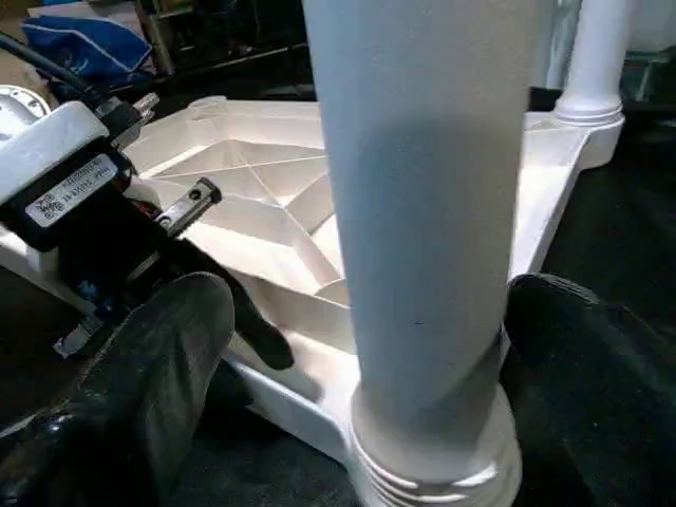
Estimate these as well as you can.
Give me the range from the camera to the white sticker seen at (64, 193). Depth: 18.0 centimetres.
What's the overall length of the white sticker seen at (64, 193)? Roughly 4.2 centimetres at its longest.
